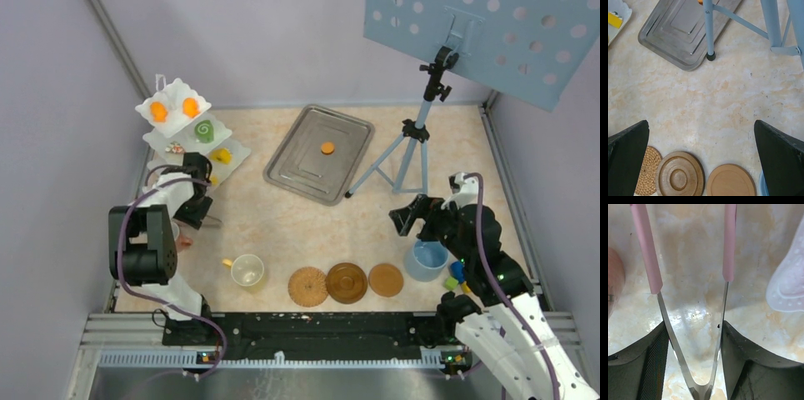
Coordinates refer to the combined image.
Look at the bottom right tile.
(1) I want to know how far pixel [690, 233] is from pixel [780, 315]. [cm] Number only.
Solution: 10.9
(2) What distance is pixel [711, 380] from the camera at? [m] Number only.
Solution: 0.201
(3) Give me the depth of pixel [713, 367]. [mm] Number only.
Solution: 193
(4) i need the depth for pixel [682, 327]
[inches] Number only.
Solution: 6.7
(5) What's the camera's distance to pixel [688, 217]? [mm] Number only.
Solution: 130
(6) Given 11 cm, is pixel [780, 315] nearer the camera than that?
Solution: no
